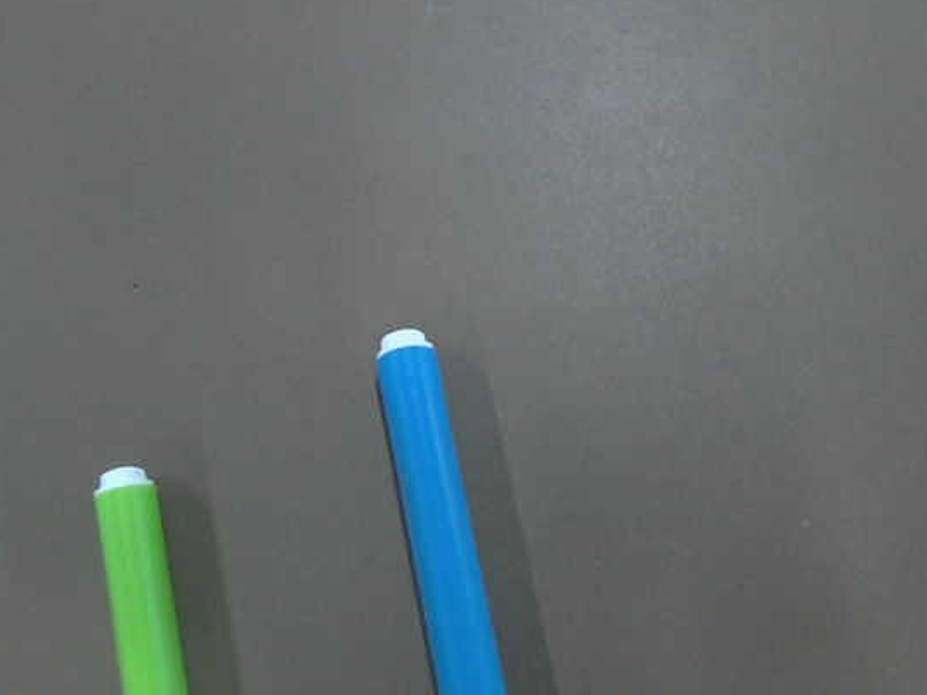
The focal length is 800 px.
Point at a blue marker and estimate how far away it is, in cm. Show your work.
Pixel: (437, 517)
Endpoints: (412, 556), (473, 544)
Size in the image = sqrt((473 - 412)^2 + (556 - 544)^2) = 62 px
Physical size: about 1.5 cm
Depth = focal length * physical size / size in the image = 800 * 1.5 / 62 = 19.4 cm
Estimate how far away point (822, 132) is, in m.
0.22
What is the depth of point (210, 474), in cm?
22.0
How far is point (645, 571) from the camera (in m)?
0.20
